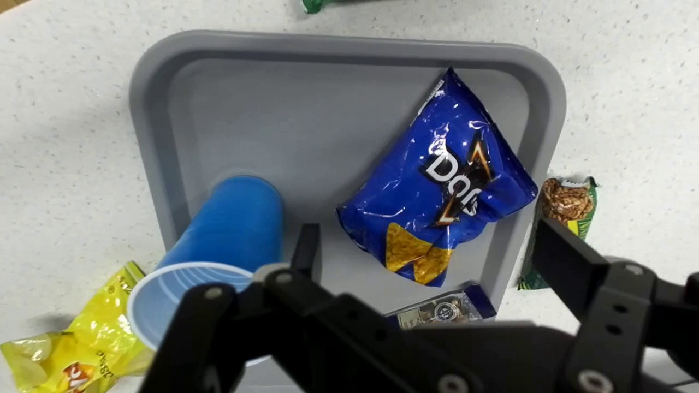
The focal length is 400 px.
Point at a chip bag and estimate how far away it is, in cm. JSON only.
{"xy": [415, 174], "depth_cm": 27.6}
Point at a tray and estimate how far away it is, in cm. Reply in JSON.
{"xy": [317, 120], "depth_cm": 29.6}
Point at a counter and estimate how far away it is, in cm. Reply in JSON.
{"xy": [628, 82], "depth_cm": 29.3}
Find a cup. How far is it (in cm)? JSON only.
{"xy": [240, 224], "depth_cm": 25.2}
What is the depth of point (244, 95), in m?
0.28
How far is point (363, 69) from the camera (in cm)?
27.7
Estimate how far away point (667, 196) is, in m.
0.35
